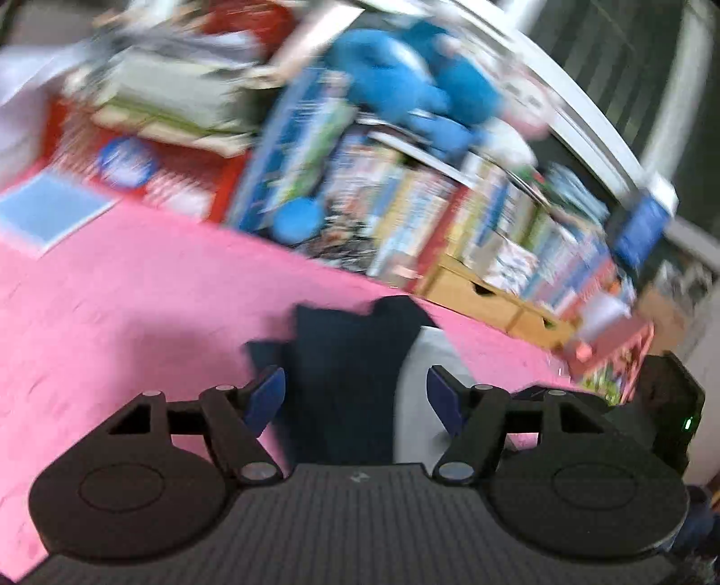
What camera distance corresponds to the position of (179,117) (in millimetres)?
318

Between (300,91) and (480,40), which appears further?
(480,40)

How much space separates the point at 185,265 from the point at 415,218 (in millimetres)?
377

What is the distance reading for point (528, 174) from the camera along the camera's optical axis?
0.636m

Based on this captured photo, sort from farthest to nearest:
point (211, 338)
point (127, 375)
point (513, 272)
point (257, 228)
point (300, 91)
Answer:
point (513, 272)
point (257, 228)
point (300, 91)
point (211, 338)
point (127, 375)

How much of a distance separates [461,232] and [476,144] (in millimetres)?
178

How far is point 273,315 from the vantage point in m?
0.369

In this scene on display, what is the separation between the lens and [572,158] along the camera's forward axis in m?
0.699

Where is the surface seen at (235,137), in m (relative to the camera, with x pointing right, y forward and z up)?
(-0.137, 0.331, 0.172)

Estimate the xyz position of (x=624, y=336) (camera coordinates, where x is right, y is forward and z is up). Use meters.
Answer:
(0.597, 0.577, -0.101)

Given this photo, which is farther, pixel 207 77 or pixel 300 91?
pixel 300 91

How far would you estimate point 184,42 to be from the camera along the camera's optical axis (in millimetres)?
288

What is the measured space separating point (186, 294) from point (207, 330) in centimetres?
5.4

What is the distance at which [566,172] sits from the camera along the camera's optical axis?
2.064 feet

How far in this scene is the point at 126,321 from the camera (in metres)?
0.248

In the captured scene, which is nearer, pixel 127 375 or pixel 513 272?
pixel 127 375

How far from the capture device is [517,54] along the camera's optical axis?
0.518 metres

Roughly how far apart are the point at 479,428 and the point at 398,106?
490mm

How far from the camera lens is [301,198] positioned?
0.470 meters

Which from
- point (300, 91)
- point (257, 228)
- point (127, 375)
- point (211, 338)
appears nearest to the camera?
point (127, 375)

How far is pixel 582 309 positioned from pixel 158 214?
939 mm

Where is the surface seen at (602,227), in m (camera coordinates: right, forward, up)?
(0.638, 0.701, 0.168)

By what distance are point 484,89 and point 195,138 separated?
1.423 feet
